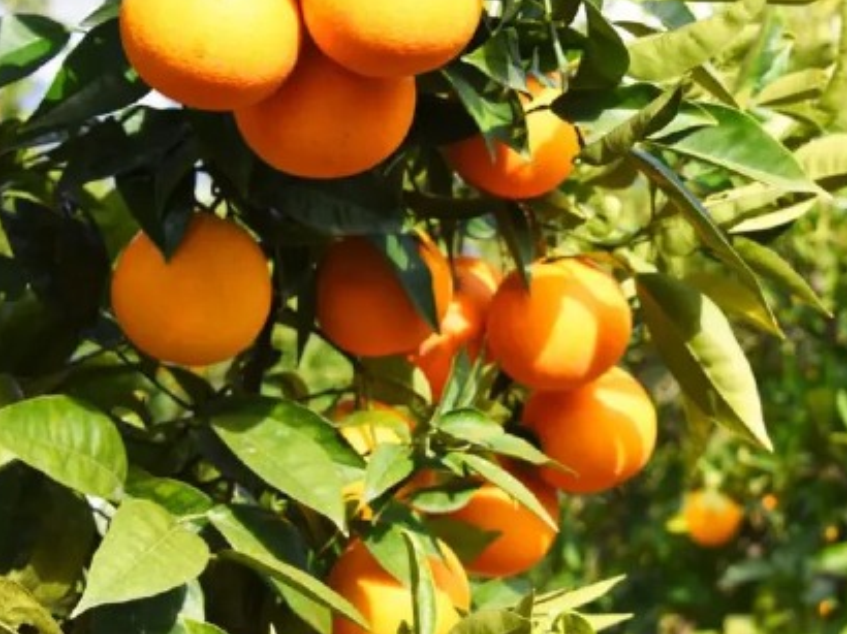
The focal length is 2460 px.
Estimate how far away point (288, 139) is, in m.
1.002
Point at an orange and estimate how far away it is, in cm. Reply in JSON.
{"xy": [329, 120], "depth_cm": 99.9}
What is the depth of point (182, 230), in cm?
108.5
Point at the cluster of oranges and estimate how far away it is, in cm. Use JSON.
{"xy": [348, 124], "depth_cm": 100.2}
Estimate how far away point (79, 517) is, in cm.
110.7
